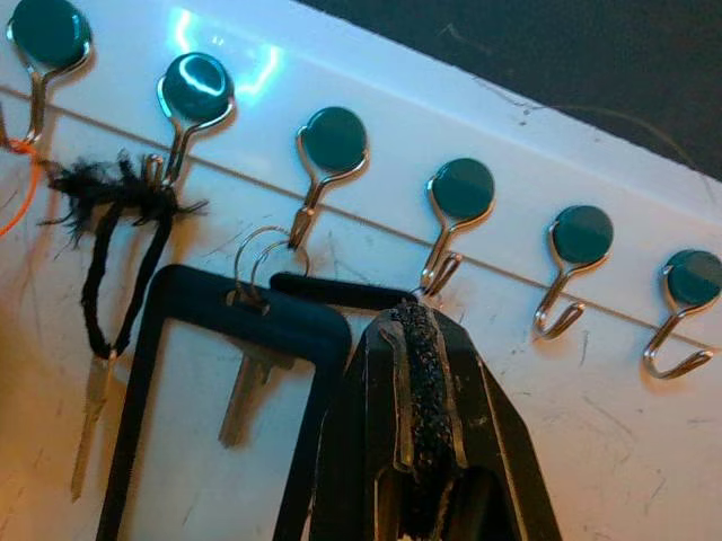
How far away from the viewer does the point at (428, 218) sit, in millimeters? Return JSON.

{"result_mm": 146}

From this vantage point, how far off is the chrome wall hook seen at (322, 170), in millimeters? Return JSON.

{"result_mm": 141}

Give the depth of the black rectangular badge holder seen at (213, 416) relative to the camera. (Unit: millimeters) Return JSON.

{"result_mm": 149}

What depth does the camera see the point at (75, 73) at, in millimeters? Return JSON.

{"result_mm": 133}

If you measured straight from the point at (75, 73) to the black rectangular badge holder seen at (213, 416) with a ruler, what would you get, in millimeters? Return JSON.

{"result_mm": 113}

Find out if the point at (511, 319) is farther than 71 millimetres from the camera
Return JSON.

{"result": true}

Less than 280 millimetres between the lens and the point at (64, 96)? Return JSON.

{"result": true}

